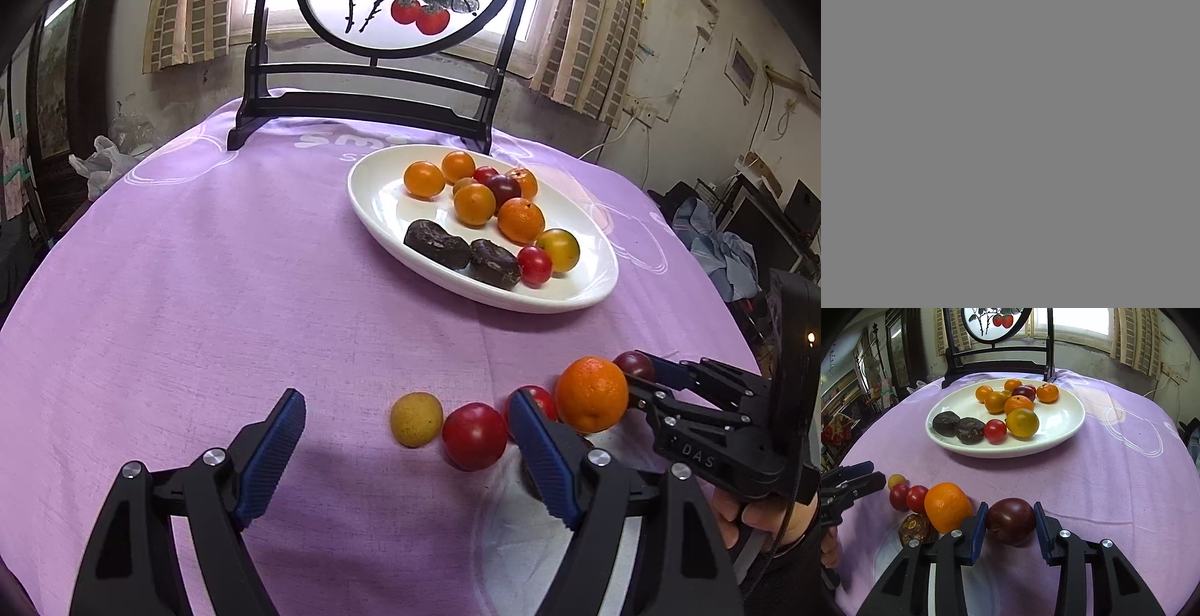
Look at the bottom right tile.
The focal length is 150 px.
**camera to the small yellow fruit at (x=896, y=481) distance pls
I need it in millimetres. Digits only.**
142

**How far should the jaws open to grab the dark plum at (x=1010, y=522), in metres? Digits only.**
0.04

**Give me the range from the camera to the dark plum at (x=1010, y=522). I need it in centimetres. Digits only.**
10

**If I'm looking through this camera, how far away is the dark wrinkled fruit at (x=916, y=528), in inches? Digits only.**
4

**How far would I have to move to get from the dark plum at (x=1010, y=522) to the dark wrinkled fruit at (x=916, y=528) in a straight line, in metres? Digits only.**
0.09

